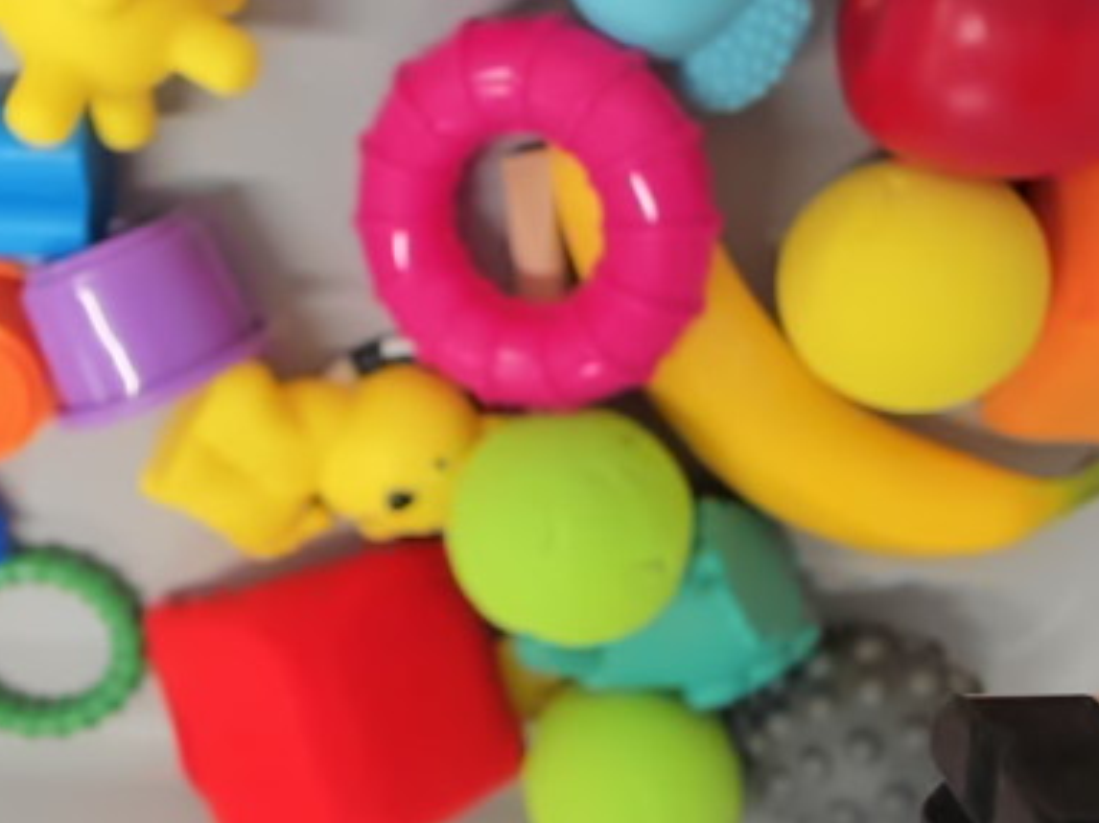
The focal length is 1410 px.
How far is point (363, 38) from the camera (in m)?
0.364
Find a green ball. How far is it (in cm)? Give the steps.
Location: (634, 792)
Edges: (520, 786), (741, 802)
Apparent span = √((741 - 520)² + (802 - 786)²) = 222 px
True span ≈ 6.2 cm
Depth = focal length × true span / apparent span = 1410 × 6.2 / 222 = 39.4 cm
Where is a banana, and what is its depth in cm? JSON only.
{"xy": [827, 458], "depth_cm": 36.3}
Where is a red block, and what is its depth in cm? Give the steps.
Location: (338, 694)
Edges: (179, 758), (496, 661)
Apparent span = √((496 - 179)² + (758 - 661)²) = 332 px
True span ≈ 9.7 cm
Depth = focal length × true span / apparent span = 1410 × 9.7 / 332 = 41.2 cm
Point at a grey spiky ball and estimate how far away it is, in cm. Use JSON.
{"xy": [850, 740], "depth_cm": 37.3}
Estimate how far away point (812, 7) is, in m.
0.352
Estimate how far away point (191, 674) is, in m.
0.406
